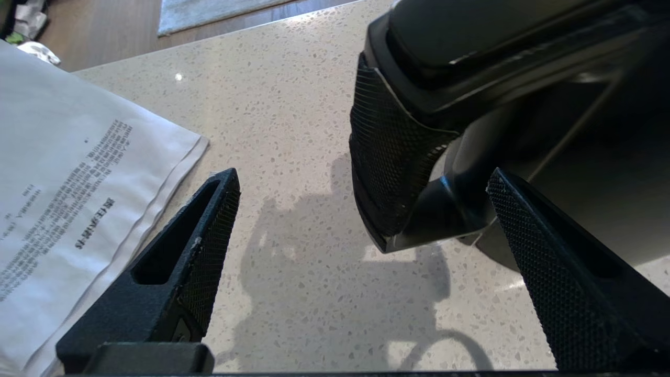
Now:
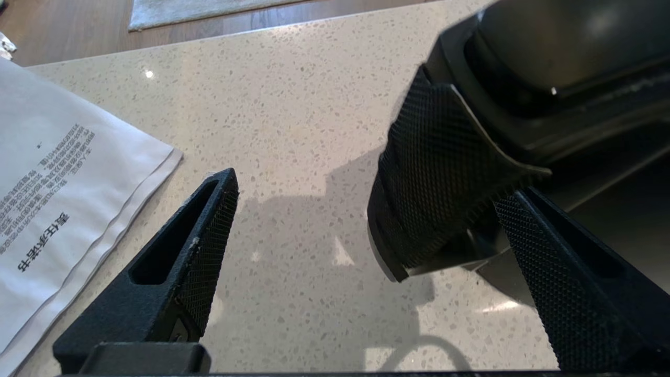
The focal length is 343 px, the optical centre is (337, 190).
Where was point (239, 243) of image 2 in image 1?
[263, 219]
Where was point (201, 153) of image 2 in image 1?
[225, 139]
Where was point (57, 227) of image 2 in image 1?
[105, 210]
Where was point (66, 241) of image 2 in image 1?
[113, 221]
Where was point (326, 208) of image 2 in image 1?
[340, 182]
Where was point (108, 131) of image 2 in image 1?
[143, 124]
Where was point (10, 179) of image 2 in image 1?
[65, 171]
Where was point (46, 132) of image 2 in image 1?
[92, 128]
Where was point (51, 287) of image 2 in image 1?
[103, 261]
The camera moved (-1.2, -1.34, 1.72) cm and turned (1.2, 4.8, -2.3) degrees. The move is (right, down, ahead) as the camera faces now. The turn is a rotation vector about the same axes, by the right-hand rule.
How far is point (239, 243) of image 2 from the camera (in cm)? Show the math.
Match in image 1: (263, 219)
Lens distortion: small
Without the rotation = (263, 219) rotated by (-1.2, -4.8, 2.3) degrees = (231, 223)
Shift in y = 223 − 243 = -20 px
Pixels from centre = 223 − 190 = 33 px
Depth = (focal length × move down − pixels from centre × move ahead) / shift = (343 × (-1.34) − 33 × 1.72) / (-20) = (-459.62 − 56.76) / (-20) = -516.38 / (-20) = 25.8 cm
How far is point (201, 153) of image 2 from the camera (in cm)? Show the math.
Match in image 1: (225, 139)
Lens distortion: small
Without the rotation = (225, 139) rotated by (-1.2, -4.8, 2.3) degrees = (195, 140)
Shift in y = 140 − 153 = -13 px
Pixels from centre = 140 − 190 = -50 px
Depth = (focal length × move down − pixels from centre × move ahead) / shift = (343 × (-1.34) − (-50) × 1.72) / (-13) = (-459.62 − (-86)) / (-13) = -373.62 / (-13) = 28.7 cm
